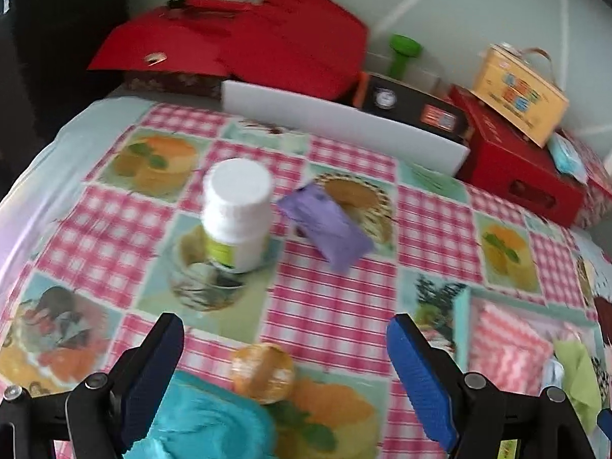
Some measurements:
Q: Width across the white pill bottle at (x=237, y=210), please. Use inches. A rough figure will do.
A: around 2 inches
